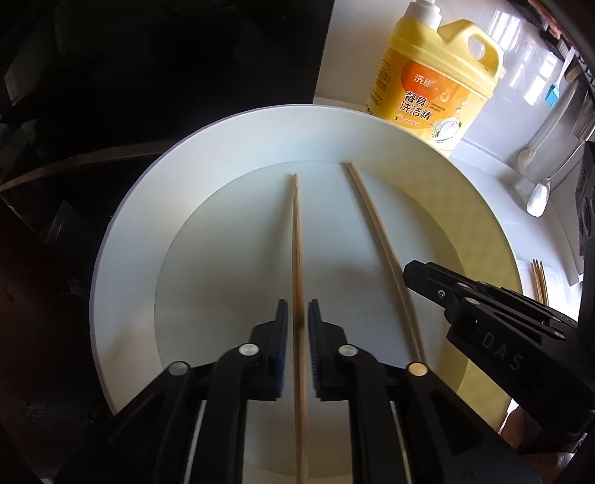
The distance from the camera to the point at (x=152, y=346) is 114 millimetres.
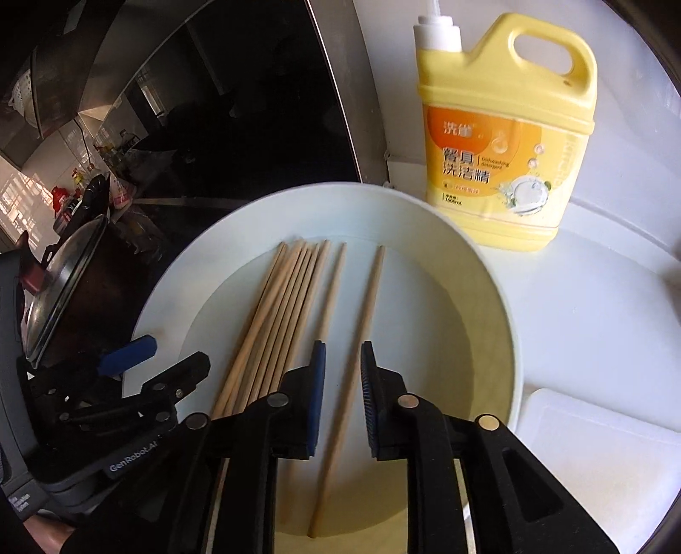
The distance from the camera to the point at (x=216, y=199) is 401 millimetres.
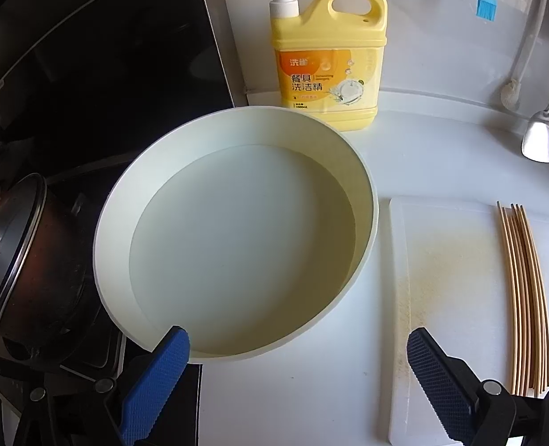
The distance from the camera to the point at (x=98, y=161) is 452 millimetres.
